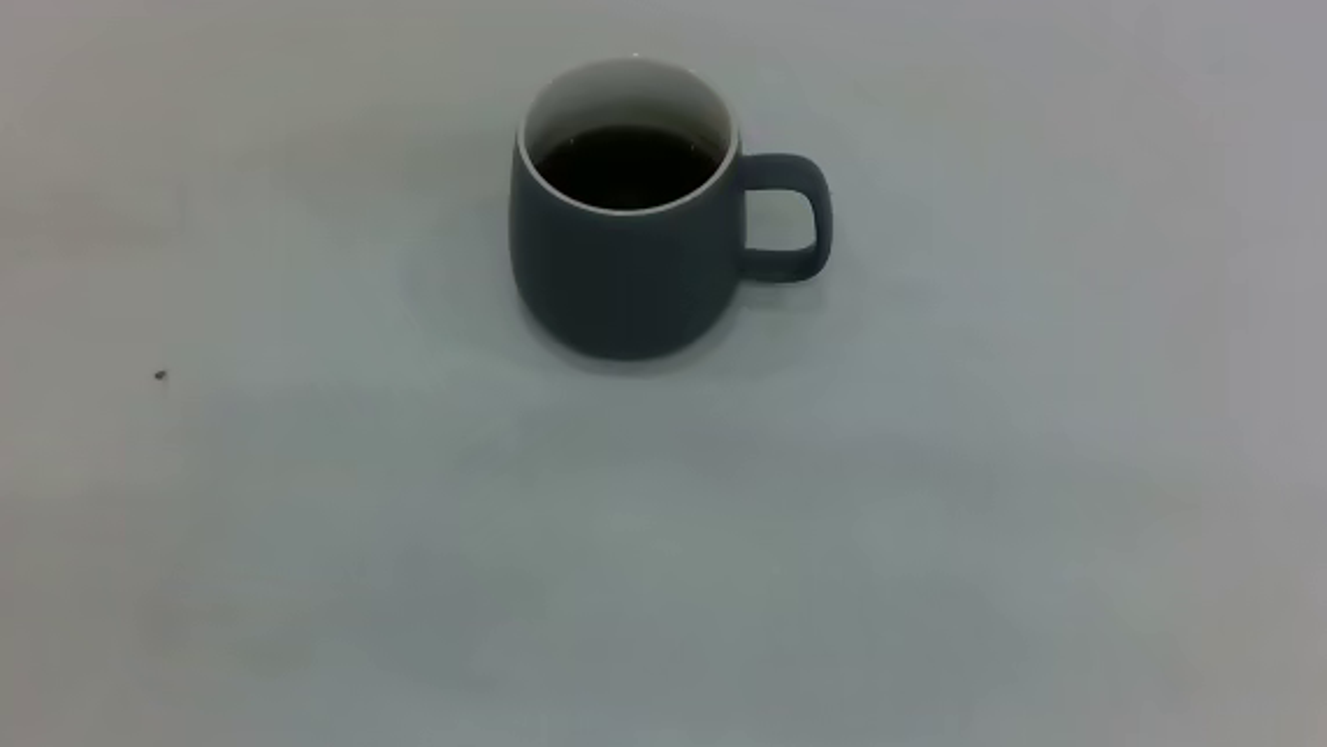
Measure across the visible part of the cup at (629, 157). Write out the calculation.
Actual span ≈ 10.8 cm
Endpoints: (581, 67), (716, 319)
Span in pixels = sqrt((716 - 581)^2 + (319 - 67)^2) = 286 px
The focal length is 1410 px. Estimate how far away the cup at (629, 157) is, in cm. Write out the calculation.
Depth = focal length * actual span / span in pixels = 1410 * 10.8 / 286 = 53.2 cm
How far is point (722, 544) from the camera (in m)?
0.53
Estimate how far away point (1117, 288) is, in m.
0.58
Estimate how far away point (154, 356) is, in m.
0.56
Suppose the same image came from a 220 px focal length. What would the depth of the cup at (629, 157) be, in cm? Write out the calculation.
Depth = focal length * actual span / span in pixels = 220 * 10.8 / 286 = 8.3 cm
